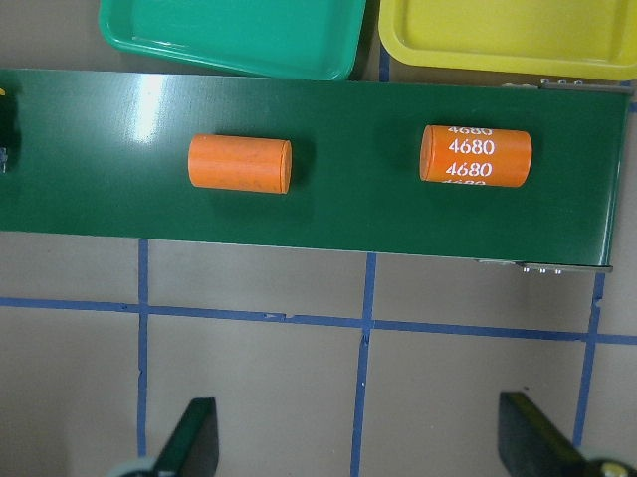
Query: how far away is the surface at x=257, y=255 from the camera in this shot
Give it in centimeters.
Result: 49
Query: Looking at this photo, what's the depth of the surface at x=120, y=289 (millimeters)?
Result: 508
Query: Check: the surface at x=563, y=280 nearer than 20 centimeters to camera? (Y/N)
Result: N.
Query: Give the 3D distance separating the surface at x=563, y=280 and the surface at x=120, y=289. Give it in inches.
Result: 19
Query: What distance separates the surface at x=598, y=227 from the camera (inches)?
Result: 16
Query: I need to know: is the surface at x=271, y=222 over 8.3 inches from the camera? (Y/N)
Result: Y.
